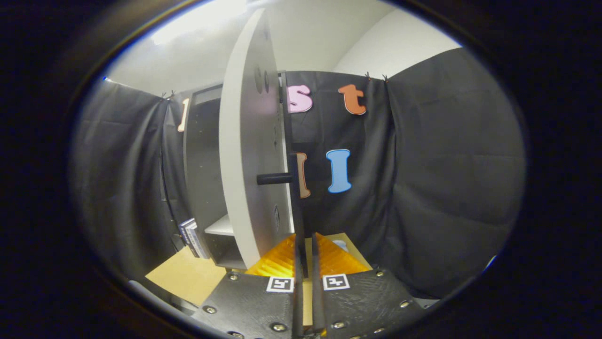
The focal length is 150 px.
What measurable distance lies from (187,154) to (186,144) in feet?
0.145

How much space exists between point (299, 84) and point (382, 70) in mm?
785

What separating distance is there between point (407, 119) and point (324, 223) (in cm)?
101.4

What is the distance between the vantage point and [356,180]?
3.280ft

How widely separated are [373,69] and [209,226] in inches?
67.57

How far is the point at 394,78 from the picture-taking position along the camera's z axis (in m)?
0.789

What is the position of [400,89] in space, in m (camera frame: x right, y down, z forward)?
(0.687, -0.714, 0.779)

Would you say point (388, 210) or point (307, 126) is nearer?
point (307, 126)

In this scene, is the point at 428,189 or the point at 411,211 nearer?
the point at 428,189

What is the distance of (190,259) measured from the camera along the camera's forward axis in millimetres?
619

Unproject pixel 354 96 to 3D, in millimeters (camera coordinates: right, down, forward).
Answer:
(349, -635, 911)

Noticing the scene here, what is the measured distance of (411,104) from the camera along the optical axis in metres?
0.733

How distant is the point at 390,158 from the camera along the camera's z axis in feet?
3.264

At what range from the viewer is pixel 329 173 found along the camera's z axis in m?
0.956

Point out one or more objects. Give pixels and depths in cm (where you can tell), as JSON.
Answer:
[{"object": "light tan wooden tabletop", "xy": [184, 278]}, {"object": "pale inner shelf", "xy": [221, 226], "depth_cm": 51.9}, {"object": "dark grey cabinet", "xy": [202, 155], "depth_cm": 53.4}]

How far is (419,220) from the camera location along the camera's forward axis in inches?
30.31

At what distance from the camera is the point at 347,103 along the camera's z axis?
2.985 ft

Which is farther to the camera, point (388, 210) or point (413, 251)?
point (388, 210)
